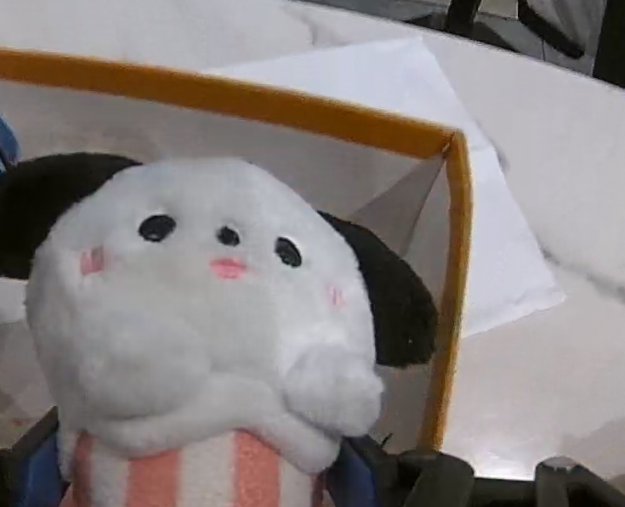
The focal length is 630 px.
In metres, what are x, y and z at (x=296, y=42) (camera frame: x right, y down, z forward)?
(-0.007, -0.130, 0.376)

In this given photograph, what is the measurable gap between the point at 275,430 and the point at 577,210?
0.987 ft

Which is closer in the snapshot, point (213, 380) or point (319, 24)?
point (213, 380)

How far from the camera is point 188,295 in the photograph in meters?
0.093

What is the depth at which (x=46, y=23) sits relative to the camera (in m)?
0.368

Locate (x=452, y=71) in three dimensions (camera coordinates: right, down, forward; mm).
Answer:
(91, -113, 382)

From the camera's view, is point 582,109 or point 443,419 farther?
point 582,109

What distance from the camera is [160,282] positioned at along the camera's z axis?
9.3 centimetres

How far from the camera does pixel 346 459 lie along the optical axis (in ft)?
0.346

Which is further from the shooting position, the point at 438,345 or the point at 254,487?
the point at 438,345

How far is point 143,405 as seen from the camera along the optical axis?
3.47 inches

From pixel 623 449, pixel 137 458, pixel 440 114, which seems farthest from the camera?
pixel 440 114

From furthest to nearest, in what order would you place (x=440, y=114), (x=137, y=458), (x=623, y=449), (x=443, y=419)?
(x=440, y=114) → (x=623, y=449) → (x=443, y=419) → (x=137, y=458)

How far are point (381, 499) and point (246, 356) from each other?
0.030 m

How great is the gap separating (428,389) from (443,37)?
0.288 meters

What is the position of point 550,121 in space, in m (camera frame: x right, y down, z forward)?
(0.152, -0.082, 0.373)

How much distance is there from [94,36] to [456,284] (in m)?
0.293

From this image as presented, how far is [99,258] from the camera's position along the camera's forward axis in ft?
0.309

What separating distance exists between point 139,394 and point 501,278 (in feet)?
0.855

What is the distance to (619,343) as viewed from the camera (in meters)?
0.308

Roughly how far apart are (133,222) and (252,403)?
0.034m

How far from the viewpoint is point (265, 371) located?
94 mm

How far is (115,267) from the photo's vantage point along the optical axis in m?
0.093
